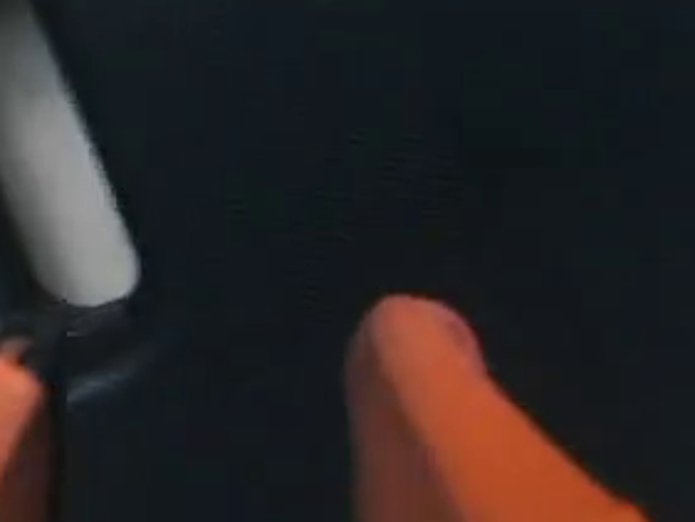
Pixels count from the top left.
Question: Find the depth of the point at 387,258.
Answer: About 22.3 cm from the camera.

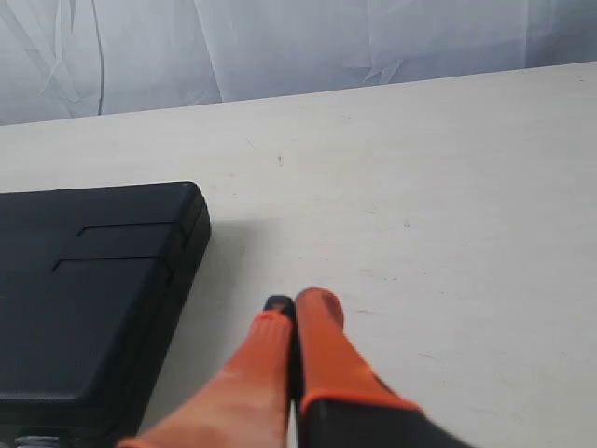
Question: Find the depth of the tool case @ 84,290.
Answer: About 29.7 cm from the camera.

